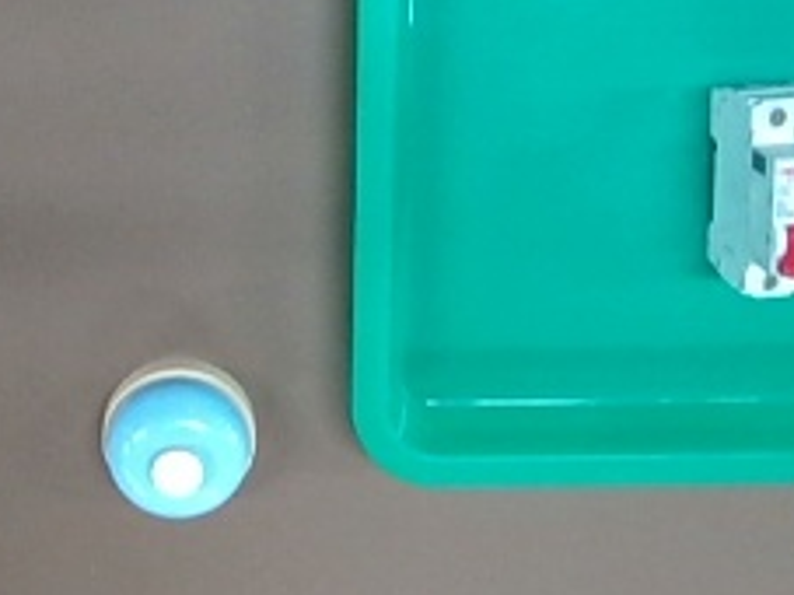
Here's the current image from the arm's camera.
Of the blue dome button and the green tray at (x=438, y=393), the narrower object in reality is the blue dome button.
To reach the circuit breaker, the green tray at (x=438, y=393) would have to move horizontally in the image, toward the right.
In the frame, the circuit breaker relative to the blue dome button is on the right.
